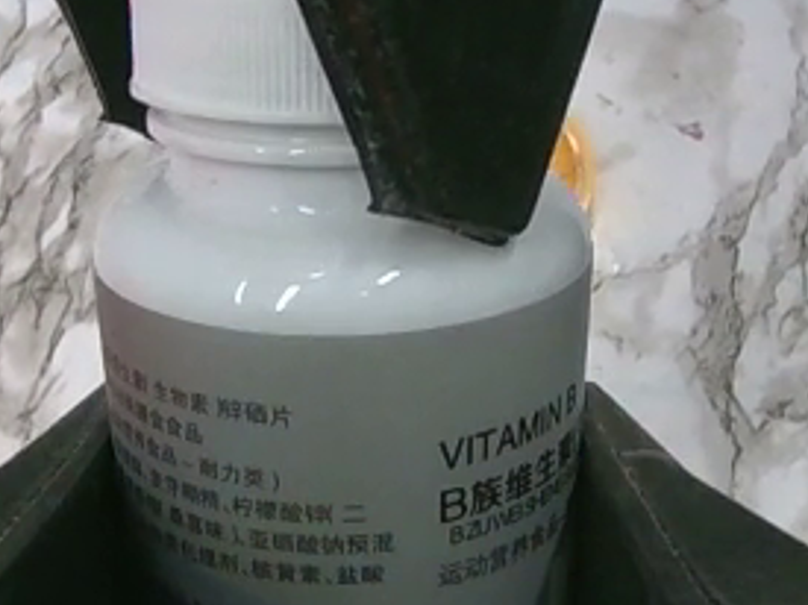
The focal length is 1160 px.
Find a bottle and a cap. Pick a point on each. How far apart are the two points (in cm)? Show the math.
Bottle: at (348, 386), depth ≈ 9.8 cm
Cap: at (221, 45), depth ≈ 9.6 cm
Difference in the image plane ≈ 3.1 cm
Depth difference = 9.8 − 9.6 = 0.2 cm
Distance = √(difference in the image plane² + depth difference²) = √(3.1² + 0.2²) = 3.1 cm
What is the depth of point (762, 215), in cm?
37.1
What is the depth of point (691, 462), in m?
0.339
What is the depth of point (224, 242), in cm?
10.0
